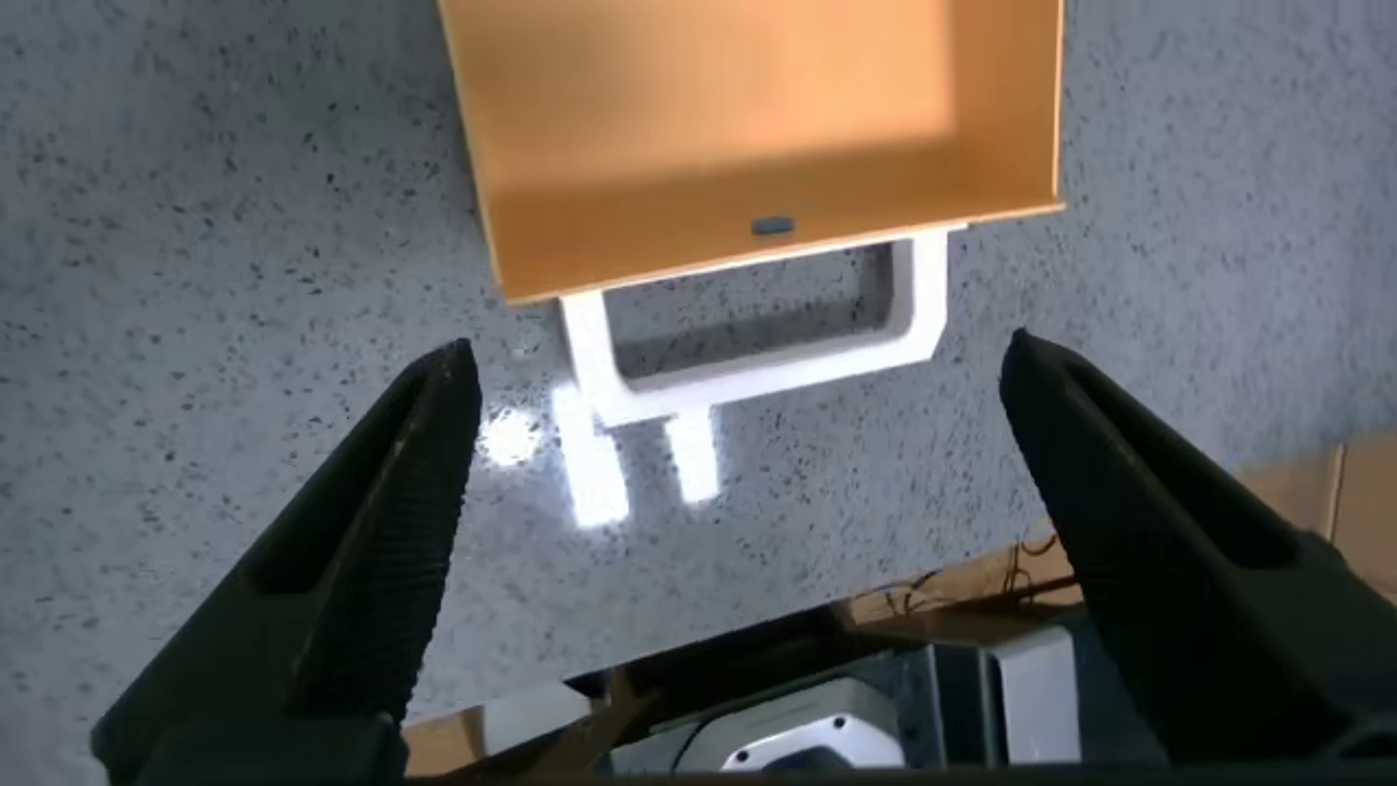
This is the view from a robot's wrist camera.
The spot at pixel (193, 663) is 208 mm above the table.
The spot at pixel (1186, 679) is 224 mm above the table.
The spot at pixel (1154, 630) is 218 mm above the table.
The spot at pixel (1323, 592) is 229 mm above the table.
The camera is 273 mm above the table.
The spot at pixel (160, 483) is 0 mm above the table.
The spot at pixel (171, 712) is 213 mm above the table.
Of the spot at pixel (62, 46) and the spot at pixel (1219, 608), the spot at pixel (1219, 608) is higher.
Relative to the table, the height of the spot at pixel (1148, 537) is 214 mm.
